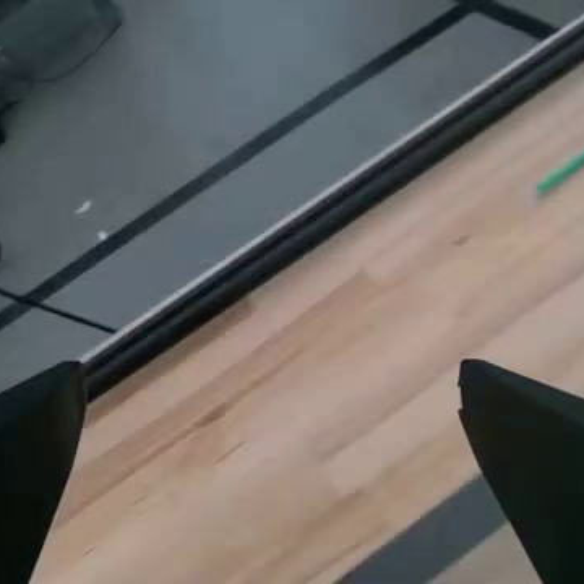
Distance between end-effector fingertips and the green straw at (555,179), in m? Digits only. 0.350
